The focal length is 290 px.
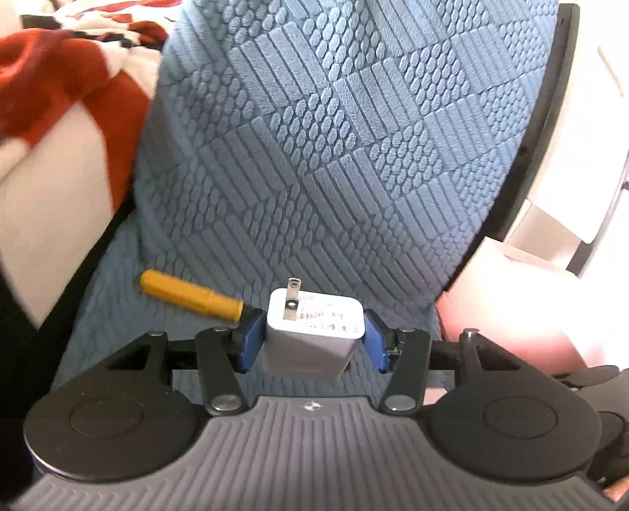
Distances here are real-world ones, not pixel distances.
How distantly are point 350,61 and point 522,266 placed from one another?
32.9cm

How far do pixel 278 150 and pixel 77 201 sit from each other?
0.535 ft

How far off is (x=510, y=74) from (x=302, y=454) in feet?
1.10

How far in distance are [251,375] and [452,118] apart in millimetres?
281

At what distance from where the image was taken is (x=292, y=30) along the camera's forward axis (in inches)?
7.31

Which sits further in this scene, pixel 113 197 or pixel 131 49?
pixel 131 49

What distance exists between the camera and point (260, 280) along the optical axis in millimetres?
276

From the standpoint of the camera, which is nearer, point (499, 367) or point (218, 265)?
point (499, 367)

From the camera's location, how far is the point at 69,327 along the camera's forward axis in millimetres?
149

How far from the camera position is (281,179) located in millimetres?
245

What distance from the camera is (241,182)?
0.780ft

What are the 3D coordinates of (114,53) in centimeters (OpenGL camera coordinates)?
(-15.3, 14.9, -14.6)

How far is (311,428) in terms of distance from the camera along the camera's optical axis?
0.176ft

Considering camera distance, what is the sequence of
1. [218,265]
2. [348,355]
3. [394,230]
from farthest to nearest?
[394,230] → [218,265] → [348,355]

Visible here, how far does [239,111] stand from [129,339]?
0.654 feet

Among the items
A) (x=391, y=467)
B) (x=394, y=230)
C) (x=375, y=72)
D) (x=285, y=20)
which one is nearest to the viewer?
(x=391, y=467)

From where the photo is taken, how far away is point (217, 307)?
0.769 ft

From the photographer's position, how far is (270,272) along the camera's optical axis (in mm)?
276

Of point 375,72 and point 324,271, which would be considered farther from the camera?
point 324,271

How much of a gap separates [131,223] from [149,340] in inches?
7.14

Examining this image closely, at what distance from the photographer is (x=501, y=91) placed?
0.715 ft

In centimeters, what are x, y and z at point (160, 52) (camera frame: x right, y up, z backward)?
(-21.0, 26.6, -29.0)

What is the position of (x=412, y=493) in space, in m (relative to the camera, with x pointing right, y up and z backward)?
(0.016, -0.041, -0.035)
